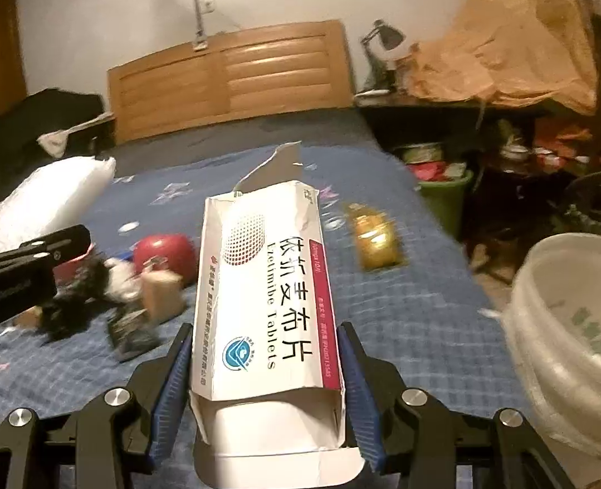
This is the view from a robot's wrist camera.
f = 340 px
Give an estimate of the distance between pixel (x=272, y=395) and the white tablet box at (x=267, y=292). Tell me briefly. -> A string stretched from pixel (x=272, y=395) to the white tablet box at (x=267, y=292) would measure 4 cm.
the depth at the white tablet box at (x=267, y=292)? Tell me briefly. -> The camera sees the white tablet box at (x=267, y=292) at a depth of 11 cm.
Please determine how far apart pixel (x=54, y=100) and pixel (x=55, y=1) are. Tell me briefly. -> Pixel (x=54, y=100) and pixel (x=55, y=1) sit about 101 cm from each other.
